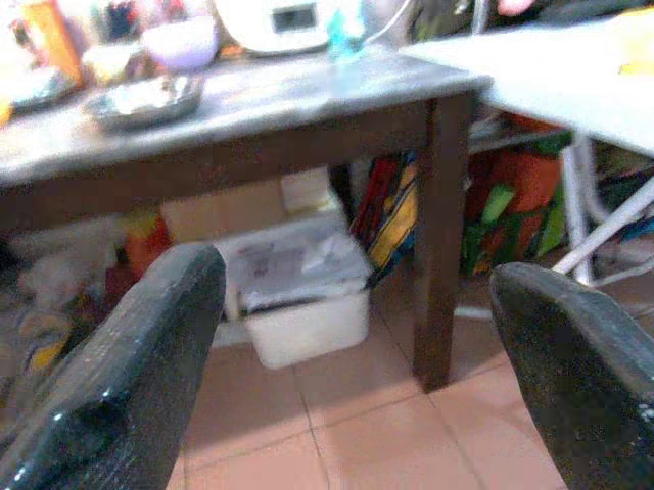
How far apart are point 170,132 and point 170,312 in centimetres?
46.9

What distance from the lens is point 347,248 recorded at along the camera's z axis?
1.017 meters

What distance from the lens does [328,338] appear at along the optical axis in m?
1.034

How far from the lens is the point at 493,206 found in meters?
1.081

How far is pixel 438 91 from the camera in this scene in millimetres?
547

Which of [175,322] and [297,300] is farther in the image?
[297,300]

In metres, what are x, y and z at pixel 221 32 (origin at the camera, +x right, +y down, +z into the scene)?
(-0.232, -0.455, 0.881)

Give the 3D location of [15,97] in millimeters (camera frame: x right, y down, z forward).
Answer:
(-487, -230, 641)

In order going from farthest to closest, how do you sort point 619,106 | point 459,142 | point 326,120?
point 459,142, point 326,120, point 619,106

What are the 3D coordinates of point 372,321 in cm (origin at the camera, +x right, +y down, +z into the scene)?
(11.7, 21.2, 116.6)

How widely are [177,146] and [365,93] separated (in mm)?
240

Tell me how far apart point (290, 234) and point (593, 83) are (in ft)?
2.461

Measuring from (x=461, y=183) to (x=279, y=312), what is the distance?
0.485 meters

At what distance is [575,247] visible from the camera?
30.55 inches

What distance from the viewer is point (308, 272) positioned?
0.968 metres

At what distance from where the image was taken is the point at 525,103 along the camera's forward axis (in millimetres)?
527

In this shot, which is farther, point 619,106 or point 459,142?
point 459,142

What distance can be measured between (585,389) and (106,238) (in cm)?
119.2

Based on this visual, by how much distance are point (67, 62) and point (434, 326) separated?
0.863 m

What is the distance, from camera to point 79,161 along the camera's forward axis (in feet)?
1.509

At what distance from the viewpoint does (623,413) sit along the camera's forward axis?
0.201 ft

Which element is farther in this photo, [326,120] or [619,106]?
[326,120]

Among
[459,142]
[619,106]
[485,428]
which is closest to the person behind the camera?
[619,106]
